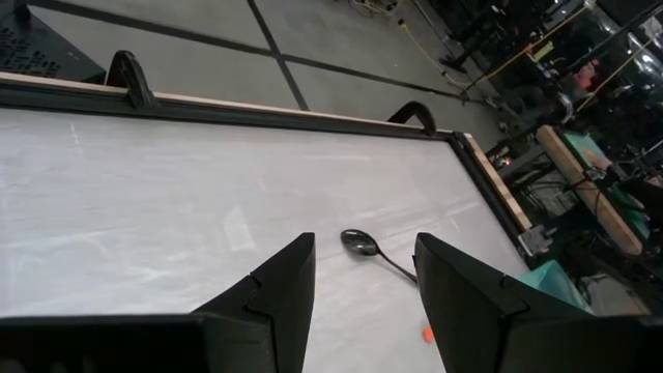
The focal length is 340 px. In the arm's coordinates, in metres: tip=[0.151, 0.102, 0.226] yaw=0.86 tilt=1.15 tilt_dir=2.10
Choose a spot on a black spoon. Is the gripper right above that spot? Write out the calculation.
Black spoon: at (357, 241)
Spot straight below the gripper: below the picture
Error right in the picture ≈ 0.190 m
Error up in the picture ≈ 0.181 m
Picture right, in the arm's axes = (cos(yaw), sin(yaw)) = (cos(0.86), sin(0.86)) = (0.652, 0.758)
Picture up, in the arm's axes = (-sin(yaw), cos(yaw)) = (-0.758, 0.652)
Move = error right * picture right + error up * picture up = 0.190 * (0.652, 0.758) + 0.181 * (-0.758, 0.652) = (-0.013, 0.262) m
Target = tip + move = (0.151, 0.102) + (-0.013, 0.262) = (0.138, 0.364) m
Distance to move = sqrt((-0.013)^2 + 0.262^2) = 0.262 m
Lined up (within 0.02 m)? 0.262 >= 0.02, so no
